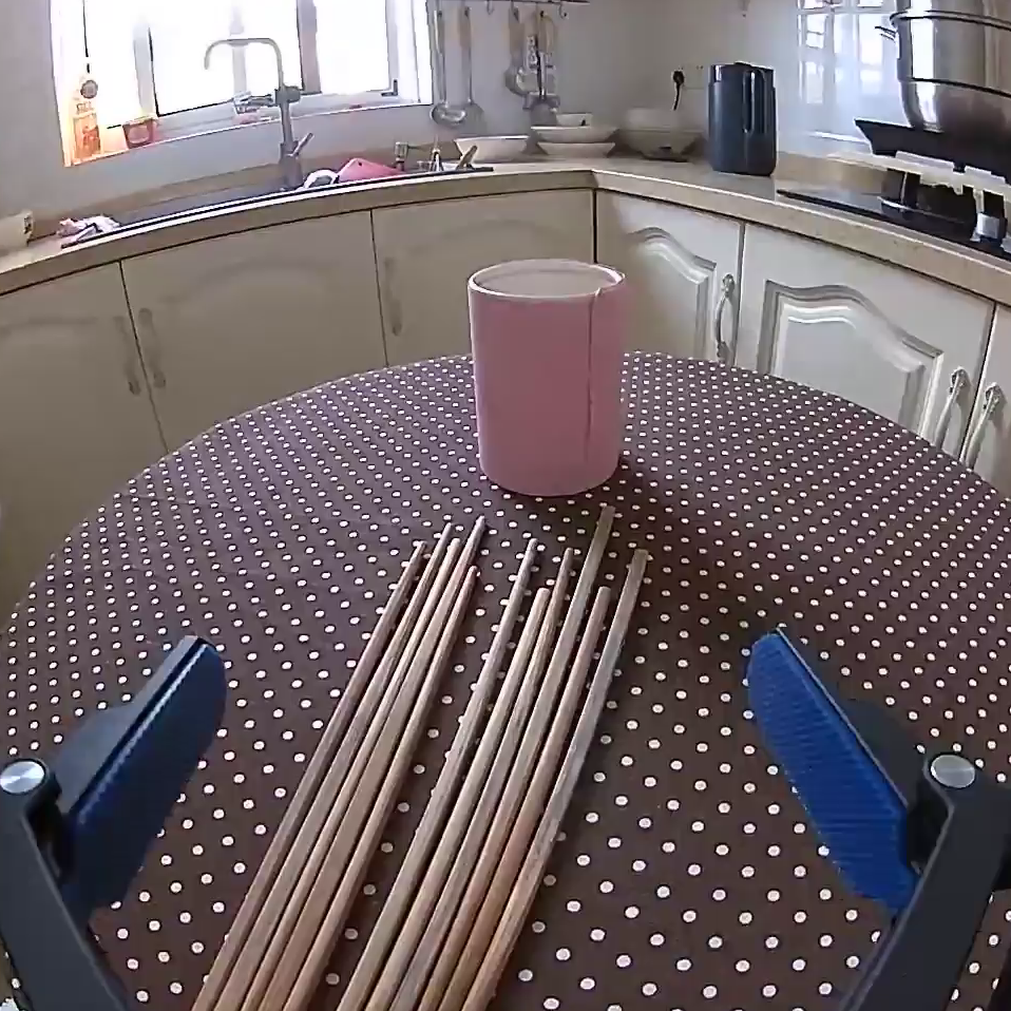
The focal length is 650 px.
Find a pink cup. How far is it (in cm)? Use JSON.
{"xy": [549, 380], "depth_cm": 32.8}
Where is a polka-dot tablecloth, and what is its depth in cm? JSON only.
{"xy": [802, 607], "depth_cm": 26.6}
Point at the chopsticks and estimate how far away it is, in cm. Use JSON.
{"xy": [443, 786], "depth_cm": 19.8}
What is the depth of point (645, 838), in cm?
18.0
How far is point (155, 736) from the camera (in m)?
0.082
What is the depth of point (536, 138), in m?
1.550
